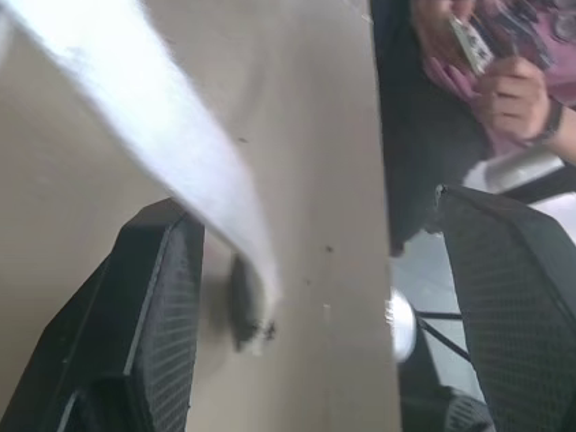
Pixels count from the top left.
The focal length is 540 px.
<question>What's the range from the camera to the pink shirt at x=548, y=12?</question>
<answer>81.0 cm</answer>
<question>closer one? pixel x=494, y=222 / pixel x=457, y=154</question>
<answer>pixel x=494, y=222</answer>
<question>am i right that pixel x=313, y=239 is further from camera than pixel x=179, y=341</question>
<answer>yep</answer>
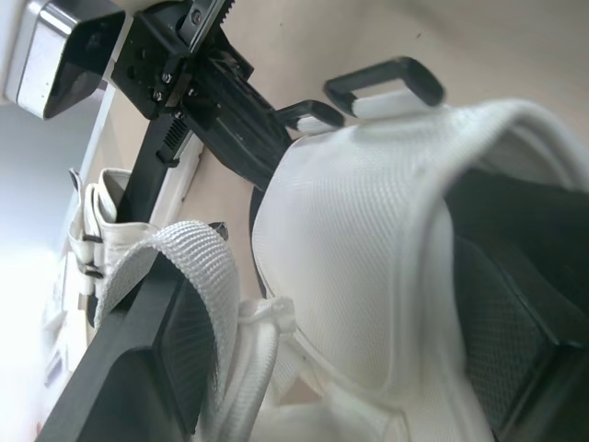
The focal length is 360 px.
<question>What's the range from the camera to pixel x=210, y=397?</question>
<answer>6.5 cm</answer>
<question>closer one? the strap at x=199, y=261 / pixel x=448, y=28</question>
<answer>the strap at x=199, y=261</answer>
<question>am i right that pixel x=239, y=133 is further from camera than pixel x=168, y=253</question>
<answer>yep</answer>
